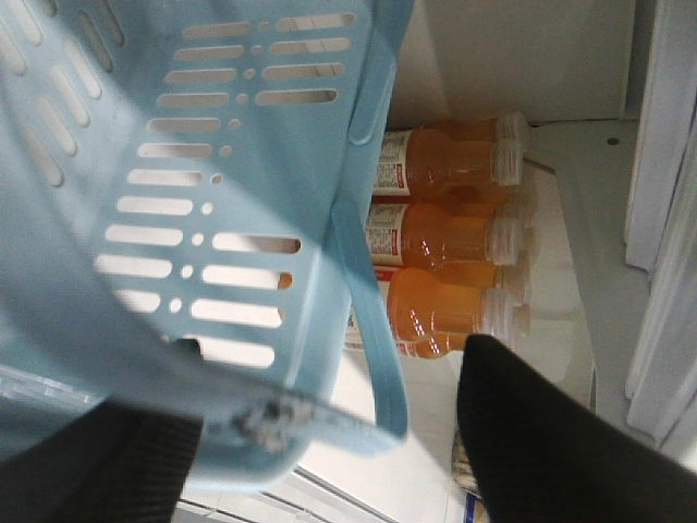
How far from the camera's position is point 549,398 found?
0.290ft

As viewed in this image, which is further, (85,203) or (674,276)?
(85,203)

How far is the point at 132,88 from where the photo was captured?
12.62 inches

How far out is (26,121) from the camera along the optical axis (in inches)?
10.18

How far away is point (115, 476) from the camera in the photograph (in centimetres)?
7.3

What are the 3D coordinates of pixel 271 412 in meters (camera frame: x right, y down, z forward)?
(-0.013, 0.036, 0.113)

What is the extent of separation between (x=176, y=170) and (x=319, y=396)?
0.154 meters

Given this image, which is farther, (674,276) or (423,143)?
(423,143)

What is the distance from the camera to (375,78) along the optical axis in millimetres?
274

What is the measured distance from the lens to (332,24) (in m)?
0.303

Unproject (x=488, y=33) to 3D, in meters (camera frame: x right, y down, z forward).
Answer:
(0.134, -0.180, 0.470)

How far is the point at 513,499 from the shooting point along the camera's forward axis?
8.6 cm

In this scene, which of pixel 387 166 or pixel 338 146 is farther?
pixel 387 166

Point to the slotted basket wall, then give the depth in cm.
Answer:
(163, 165), 29.8 cm

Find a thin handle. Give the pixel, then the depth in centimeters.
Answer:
[371, 328], 21.0 centimeters

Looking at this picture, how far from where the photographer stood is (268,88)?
29.9cm

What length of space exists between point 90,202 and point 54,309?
22.9 cm

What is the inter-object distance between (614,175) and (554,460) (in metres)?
0.481

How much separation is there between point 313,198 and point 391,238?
0.230 m
